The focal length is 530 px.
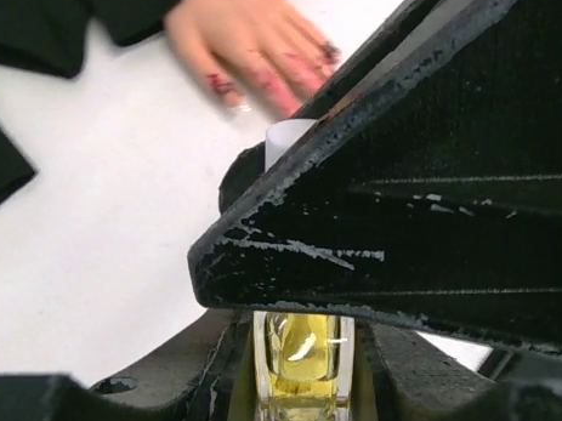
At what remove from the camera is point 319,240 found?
0.294 feet

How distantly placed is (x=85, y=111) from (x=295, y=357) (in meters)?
0.325

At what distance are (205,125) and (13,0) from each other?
15.5 centimetres

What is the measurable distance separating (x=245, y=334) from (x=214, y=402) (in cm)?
3.1

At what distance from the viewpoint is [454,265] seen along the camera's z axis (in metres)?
0.087

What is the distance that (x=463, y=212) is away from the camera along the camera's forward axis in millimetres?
81

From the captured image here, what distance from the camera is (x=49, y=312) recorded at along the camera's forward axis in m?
0.343

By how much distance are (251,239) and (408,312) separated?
1.18 inches

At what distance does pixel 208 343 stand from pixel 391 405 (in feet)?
0.127

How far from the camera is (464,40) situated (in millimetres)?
68

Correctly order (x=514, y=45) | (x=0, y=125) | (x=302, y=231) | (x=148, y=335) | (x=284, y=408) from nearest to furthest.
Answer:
(x=514, y=45) → (x=302, y=231) → (x=284, y=408) → (x=148, y=335) → (x=0, y=125)

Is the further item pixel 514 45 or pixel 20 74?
pixel 20 74

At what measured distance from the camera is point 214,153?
0.381 meters

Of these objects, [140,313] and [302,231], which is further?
[140,313]

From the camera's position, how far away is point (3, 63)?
0.384 m

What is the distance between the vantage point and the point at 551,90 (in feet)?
0.231

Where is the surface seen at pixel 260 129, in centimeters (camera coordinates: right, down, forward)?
(-1.5, -5.9, 38.9)

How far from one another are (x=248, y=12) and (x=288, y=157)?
1.022 ft

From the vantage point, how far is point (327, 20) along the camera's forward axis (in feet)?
1.376

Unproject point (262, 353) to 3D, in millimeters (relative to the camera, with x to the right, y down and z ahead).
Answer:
(-4, 29, 108)

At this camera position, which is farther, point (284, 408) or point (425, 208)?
point (284, 408)

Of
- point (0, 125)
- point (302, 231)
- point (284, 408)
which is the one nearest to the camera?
point (302, 231)

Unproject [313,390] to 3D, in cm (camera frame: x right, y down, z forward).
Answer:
(0.7, 3.8, 11.0)
